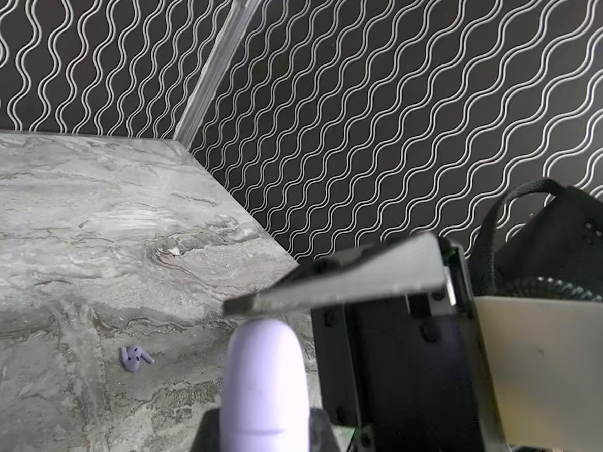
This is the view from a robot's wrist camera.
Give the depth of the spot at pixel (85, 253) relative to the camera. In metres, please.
0.455 m.
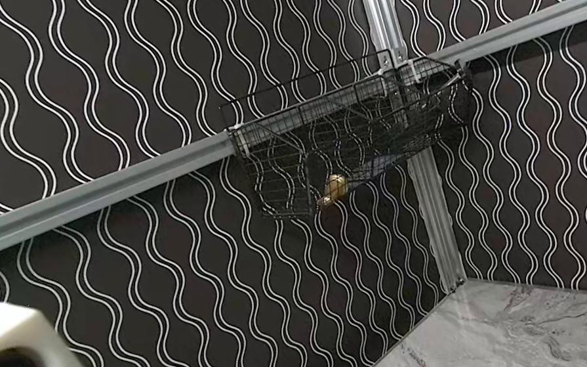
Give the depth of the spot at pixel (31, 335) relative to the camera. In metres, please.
0.134 m.
